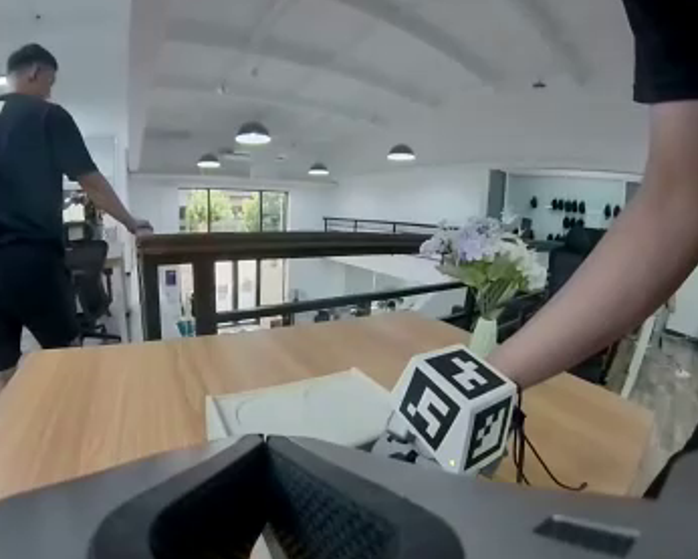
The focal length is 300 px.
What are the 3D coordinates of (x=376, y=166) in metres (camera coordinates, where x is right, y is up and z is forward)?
(0.646, 2.437, 6.553)

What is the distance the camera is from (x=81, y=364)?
47.4cm

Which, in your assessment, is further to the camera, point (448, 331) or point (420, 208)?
point (420, 208)

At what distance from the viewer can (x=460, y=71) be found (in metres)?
4.60

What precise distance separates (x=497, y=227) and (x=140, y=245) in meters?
0.82

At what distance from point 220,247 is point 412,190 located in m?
6.41

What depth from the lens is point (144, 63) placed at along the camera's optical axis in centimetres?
157.2

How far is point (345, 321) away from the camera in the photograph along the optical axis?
0.95m

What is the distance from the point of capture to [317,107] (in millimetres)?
5047

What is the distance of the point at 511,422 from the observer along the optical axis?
0.843 ft

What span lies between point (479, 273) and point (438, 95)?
19.610ft

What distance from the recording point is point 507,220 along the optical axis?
0.62m

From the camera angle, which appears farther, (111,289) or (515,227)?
(111,289)

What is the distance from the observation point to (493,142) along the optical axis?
5.74 meters

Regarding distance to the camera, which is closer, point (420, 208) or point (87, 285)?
point (87, 285)

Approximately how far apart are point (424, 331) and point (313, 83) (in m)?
5.08

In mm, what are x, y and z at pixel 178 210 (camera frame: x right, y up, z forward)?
(-3353, 1431, 5384)

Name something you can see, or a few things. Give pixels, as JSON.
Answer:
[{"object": "person", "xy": [21, 227]}]
